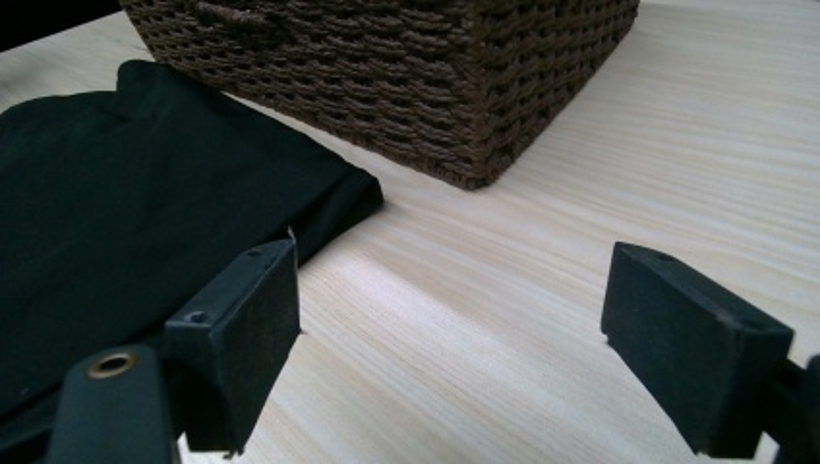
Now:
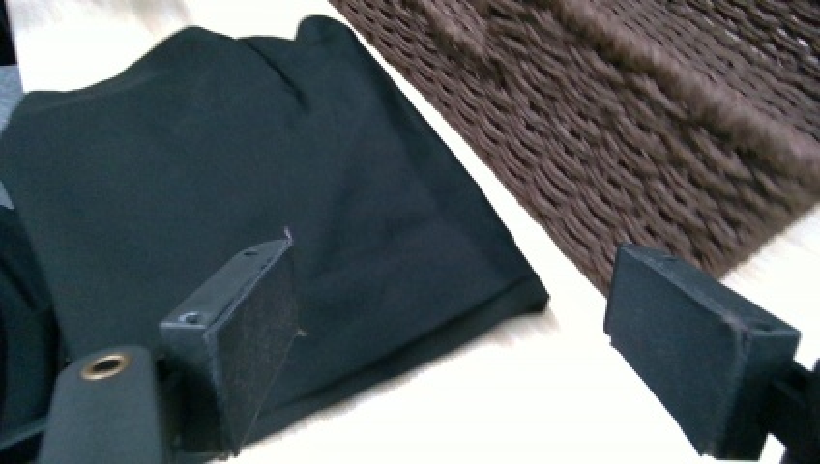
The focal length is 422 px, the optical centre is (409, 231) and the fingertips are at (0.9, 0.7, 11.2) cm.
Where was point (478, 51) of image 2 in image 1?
[261, 20]
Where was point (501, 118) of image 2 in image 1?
[304, 71]
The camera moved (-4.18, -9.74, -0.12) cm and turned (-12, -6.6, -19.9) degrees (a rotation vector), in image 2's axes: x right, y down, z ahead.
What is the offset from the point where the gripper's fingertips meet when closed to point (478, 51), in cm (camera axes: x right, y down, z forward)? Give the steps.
Same point in image 1: (261, 20)
Lens distortion: small
Corrected for the turn = (261, 20) rotated by (12, 6.6, 19.9) degrees = (401, -133)
Parallax in y = -133 - 51 = -184 px
Pixels from centre = -133 - 231 = -364 px
Depth = (focal length * move down - pixels from centre * move ahead) / parallax = (422 * (-9.74) - (-364) * (-0.12)) / (-184) = (-4110.28 - 43.68) / (-184) = -4153.96 / (-184) = 22.6 cm
Right of the camera = (x - centre x) * depth / focal length = (478 - 409) * 22.6 / 422 = 3.7 cm
Down from the camera = (y - centre y) * depth / focal length = (51 - 231) * 22.6 / 422 = -9.6 cm
Offset = (right, down, depth) - fingertips = (3.7, -9.6, 22.6) - (0.9, 0.7, 11.2) = (2.8, -10.3, 11.4) cm
Between the fingers? no
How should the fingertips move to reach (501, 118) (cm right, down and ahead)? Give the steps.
Same point in image 1: (304, 71)
Lens distortion: small
Corrected for the turn = (304, 71) rotated by (12, 6.6, 19.9) degrees = (427, -57)
Parallax in y = -57 - 118 = -175 px
Pixels from centre = -57 - 231 = -288 px
Depth = (focal length * move down - pixels from centre * move ahead) / parallax = (422 * (-9.74) - (-288) * (-0.12)) / (-175) = (-4110.28 - 34.56) / (-175) = -4144.84 / (-175) = 23.7 cm
Right of the camera = (x - centre x) * depth / focal length = (501 - 409) * 23.7 / 422 = 5.2 cm
Down from the camera = (y - centre y) * depth / focal length = (118 - 231) * 23.7 / 422 = -6.3 cm
Offset = (right, down, depth) - fingertips = (5.2, -6.3, 23.7) - (0.9, 0.7, 11.2) = (4.3, -7.0, 12.5) cm
Between the fingers? no
